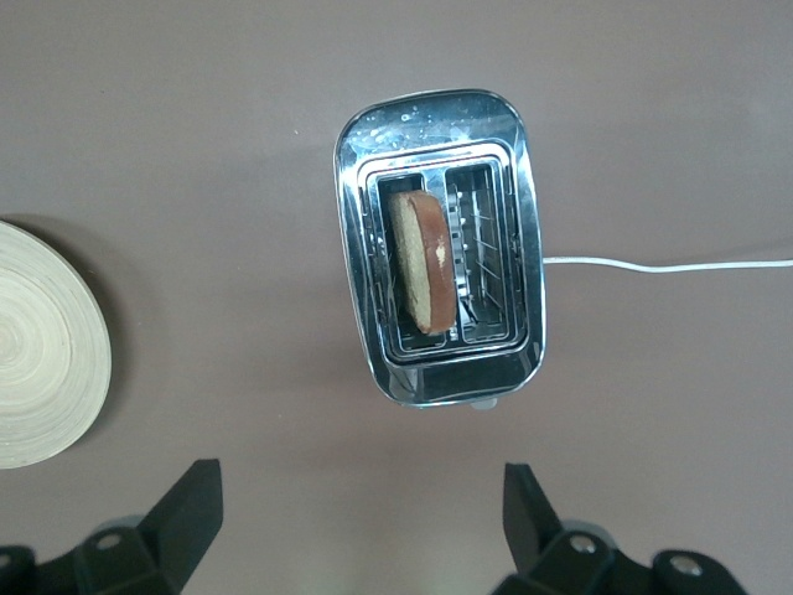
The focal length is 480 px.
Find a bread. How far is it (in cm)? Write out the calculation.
Position in the image: (419, 226)
Endpoints: (414, 191), (438, 333)
Span in the image = √((438 - 414)² + (333 - 191)²) = 144 px
True span ≈ 10.2 cm
Distance = focal length · true span / span in the image = 480 · 10.2 / 144 = 34.0 cm
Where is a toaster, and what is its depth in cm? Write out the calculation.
Position in the image: (455, 145)
Endpoints: (423, 93), (461, 401)
Span in the image = √((461 - 423)² + (401 - 93)²) = 310 px
True span ≈ 24.5 cm
Distance = focal length · true span / span in the image = 480 · 24.5 / 310 = 37.9 cm
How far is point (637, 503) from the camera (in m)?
0.624
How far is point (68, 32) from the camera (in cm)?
50.8
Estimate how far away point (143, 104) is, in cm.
52.3
